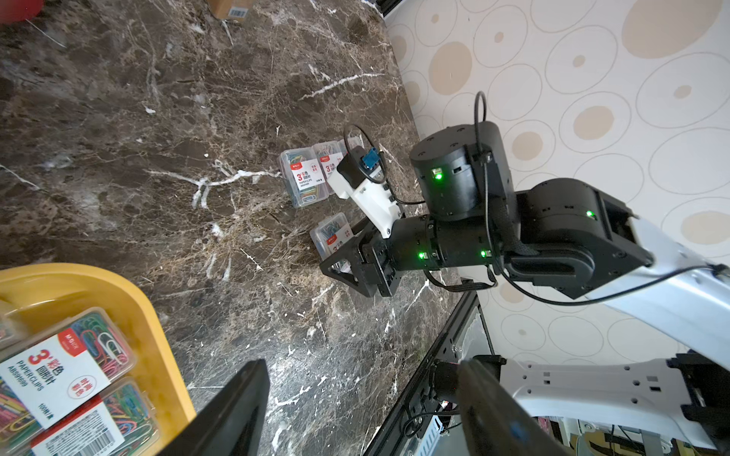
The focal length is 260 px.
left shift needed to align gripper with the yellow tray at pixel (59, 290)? yes
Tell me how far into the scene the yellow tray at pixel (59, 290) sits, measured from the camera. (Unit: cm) About 17.4 cm from the camera.
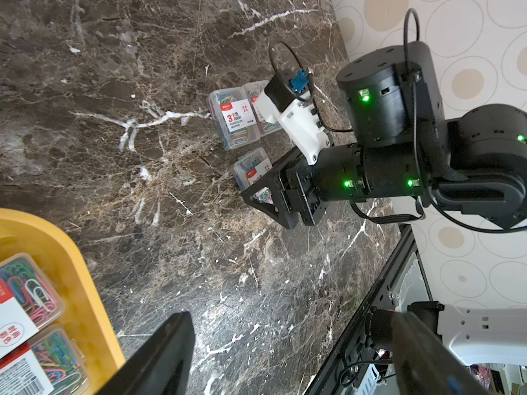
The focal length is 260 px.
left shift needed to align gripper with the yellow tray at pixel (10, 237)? yes
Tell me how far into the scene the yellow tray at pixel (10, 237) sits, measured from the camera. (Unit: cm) About 18.3 cm from the camera.
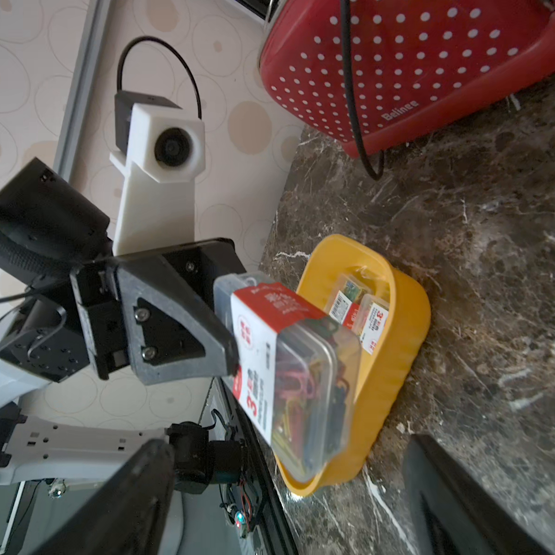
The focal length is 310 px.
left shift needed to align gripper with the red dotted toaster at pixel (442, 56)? no
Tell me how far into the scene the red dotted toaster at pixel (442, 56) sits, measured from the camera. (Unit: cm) About 25.2 cm from the camera.
